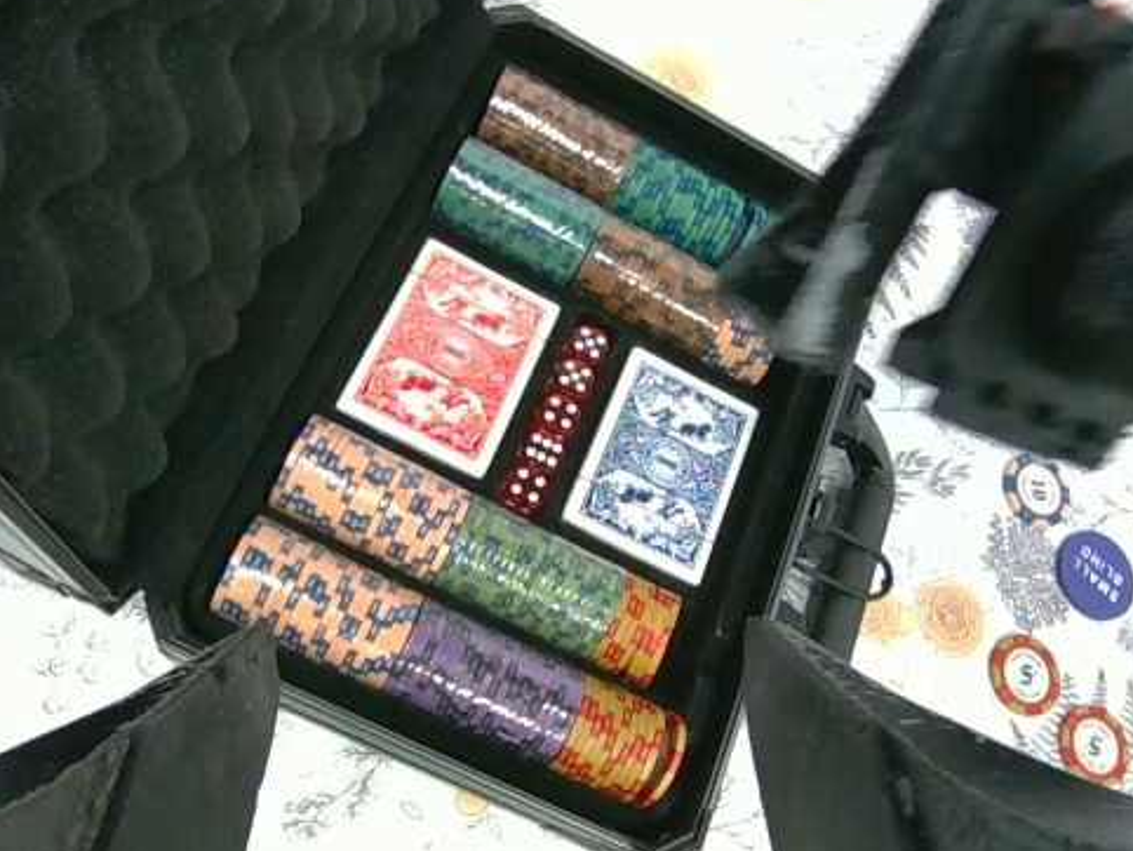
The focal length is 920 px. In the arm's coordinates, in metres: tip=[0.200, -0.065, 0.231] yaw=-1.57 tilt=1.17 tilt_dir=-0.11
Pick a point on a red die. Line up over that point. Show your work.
Red die: at (523, 490)
Going straight down, the gripper lands at: (372, 734)
Error right in the image ≈ 0.059 m
Error up in the image ≈ 0.101 m
Image right, in the arm's axes = (cos(yaw), sin(yaw)) = (cos(-1.57), sin(-1.57)) = (0.001, -1.000)
Image up, in the arm's axes = (-sin(yaw), cos(yaw)) = (1.000, 0.001)
Move = error right · image right + error up · image up = 0.059 · (0.001, -1.000) + 0.101 · (1.000, 0.001) = (0.101, -0.059) m
Target = tip + move = (0.200, -0.065) + (0.101, -0.059) = (0.301, -0.124) m
Distance to move = √(0.101² + (-0.059)²) = 0.117 m
Already lined up (within 0.02 m)? 0.117 ≥ 0.02, so no
